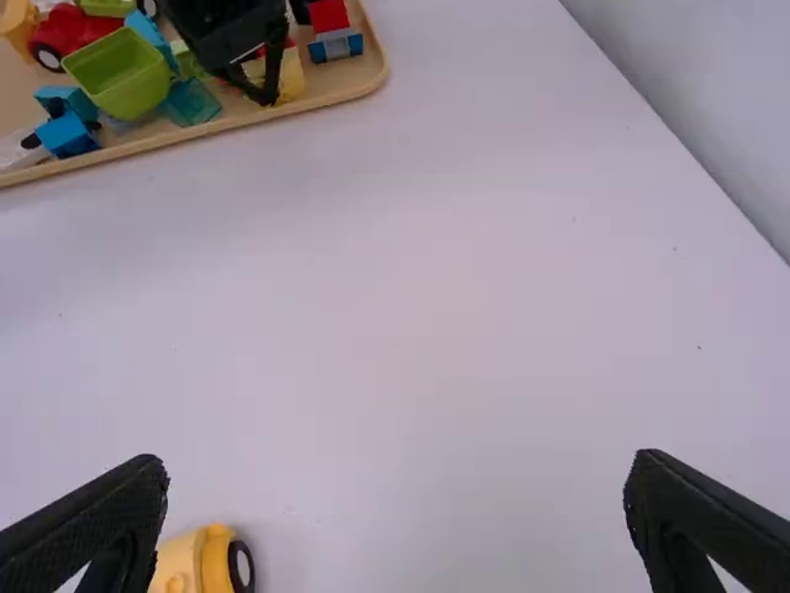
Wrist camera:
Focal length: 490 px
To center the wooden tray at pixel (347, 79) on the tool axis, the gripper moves 5cm to the left and 6cm up.
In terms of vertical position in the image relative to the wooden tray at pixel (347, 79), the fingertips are further down.
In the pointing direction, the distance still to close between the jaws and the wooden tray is 39cm.
